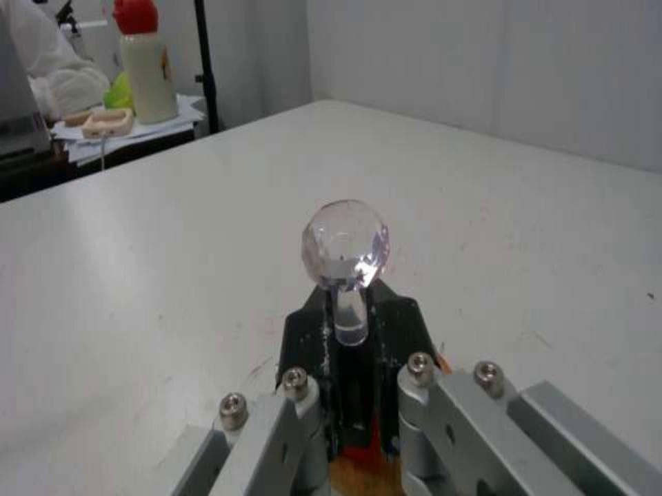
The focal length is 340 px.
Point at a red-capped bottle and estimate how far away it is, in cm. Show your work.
Pixel: (145, 63)
Endpoints: (122, 64), (167, 55)
Size in pixels = sqrt((167 - 122)**2 + (64 - 55)**2) = 46 px
Physical size ~ 8.5 cm
Distance = focal length * physical size / size in pixels = 340 * 8.5 / 46 = 62.8 cm
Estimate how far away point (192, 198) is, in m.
0.326
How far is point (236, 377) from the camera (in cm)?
17.8
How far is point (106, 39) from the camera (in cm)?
201.8
